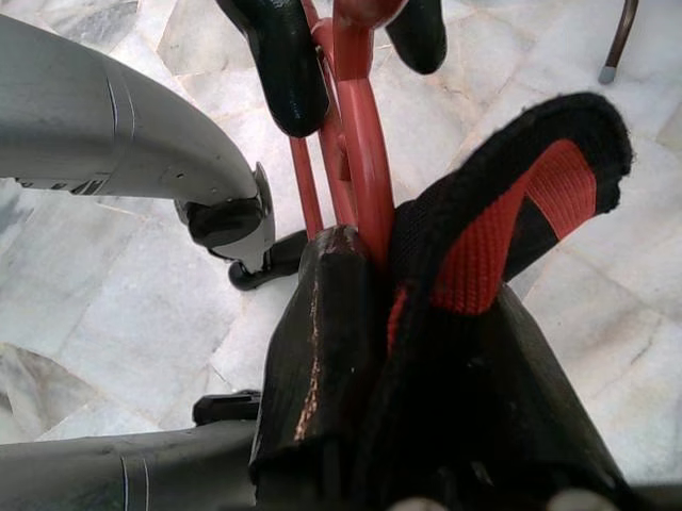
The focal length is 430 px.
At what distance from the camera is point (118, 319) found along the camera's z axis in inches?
33.37

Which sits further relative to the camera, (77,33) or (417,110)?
(77,33)

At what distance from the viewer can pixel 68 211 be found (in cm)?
92.2

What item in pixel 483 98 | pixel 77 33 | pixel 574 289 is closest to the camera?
pixel 574 289

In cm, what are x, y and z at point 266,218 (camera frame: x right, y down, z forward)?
(-8.8, -4.0, 50.2)

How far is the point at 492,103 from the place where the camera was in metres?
0.86

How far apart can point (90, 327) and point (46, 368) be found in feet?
0.38

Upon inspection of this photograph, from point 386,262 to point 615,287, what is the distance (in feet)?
2.74

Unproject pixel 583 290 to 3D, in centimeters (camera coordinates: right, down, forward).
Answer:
(42.8, 6.5, 76.6)

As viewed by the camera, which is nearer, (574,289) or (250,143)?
(574,289)

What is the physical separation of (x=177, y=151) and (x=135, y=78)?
0.184 feet

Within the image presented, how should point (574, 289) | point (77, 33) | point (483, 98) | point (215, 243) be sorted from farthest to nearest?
point (77, 33) → point (483, 98) → point (574, 289) → point (215, 243)

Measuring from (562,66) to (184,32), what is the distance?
826 millimetres

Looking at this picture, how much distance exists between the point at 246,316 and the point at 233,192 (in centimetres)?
43.8

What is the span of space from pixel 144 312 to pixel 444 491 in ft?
2.85

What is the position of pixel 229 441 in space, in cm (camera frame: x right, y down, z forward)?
(-9.5, 15.8, 36.2)

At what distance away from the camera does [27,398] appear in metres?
0.84

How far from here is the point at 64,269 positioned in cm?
89.0

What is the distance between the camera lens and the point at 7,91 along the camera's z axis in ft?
0.73

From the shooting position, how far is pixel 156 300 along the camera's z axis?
33.33 inches

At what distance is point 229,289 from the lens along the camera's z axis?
2.738 ft

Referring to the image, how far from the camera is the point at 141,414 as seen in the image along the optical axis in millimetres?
797
